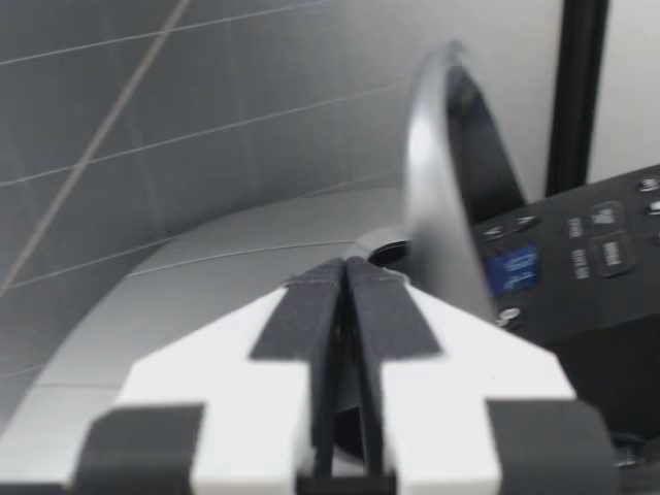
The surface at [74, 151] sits 277 millimeters from the camera.
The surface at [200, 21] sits 279 millimeters from the camera.
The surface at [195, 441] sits 55 millimeters from the camera.
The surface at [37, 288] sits 293 millimeters from the camera.
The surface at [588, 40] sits 366 millimeters from the camera.
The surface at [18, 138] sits 264 millimeters from the camera.
